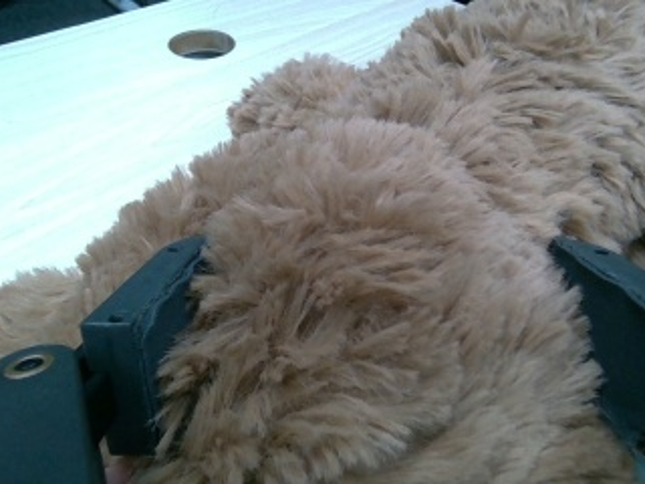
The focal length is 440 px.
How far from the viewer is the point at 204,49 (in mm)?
358

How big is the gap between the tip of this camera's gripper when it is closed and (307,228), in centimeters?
3.7

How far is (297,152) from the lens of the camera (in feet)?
0.306

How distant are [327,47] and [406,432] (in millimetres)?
336

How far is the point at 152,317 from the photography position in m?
0.071

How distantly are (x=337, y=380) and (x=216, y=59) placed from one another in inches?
12.24

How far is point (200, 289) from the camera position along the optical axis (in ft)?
0.268

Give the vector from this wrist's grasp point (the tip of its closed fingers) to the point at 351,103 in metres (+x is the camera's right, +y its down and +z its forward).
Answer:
(-0.006, -0.053, 0.032)

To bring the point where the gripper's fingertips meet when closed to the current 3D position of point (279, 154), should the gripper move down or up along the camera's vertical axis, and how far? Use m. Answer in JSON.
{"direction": "up", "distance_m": 0.027}

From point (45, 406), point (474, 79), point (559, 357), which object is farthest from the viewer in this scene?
point (474, 79)

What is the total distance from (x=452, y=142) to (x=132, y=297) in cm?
7.6

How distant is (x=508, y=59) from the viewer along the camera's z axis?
133 millimetres

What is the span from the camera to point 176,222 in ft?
0.352

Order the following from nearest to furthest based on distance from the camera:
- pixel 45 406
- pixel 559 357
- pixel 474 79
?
pixel 45 406
pixel 559 357
pixel 474 79

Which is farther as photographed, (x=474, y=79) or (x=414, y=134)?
(x=474, y=79)

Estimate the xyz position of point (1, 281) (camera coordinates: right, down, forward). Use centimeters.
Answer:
(-13.9, 1.7, 19.6)

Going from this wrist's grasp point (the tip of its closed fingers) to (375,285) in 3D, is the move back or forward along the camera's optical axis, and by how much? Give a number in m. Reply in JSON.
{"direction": "back", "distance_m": 0.037}

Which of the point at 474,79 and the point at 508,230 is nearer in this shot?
the point at 508,230

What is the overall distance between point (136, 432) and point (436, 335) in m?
0.052

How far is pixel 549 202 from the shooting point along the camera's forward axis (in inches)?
3.76

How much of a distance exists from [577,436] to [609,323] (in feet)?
0.068

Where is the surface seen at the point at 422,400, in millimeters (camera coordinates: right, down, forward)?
(16, 26, 70)

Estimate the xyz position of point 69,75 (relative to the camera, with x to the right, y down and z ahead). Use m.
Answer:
(-0.171, -0.113, 0.304)

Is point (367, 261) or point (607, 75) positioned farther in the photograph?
point (607, 75)

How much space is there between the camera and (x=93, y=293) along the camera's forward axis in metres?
0.099

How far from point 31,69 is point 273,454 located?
1.119 ft

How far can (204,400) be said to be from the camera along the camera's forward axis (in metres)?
0.072
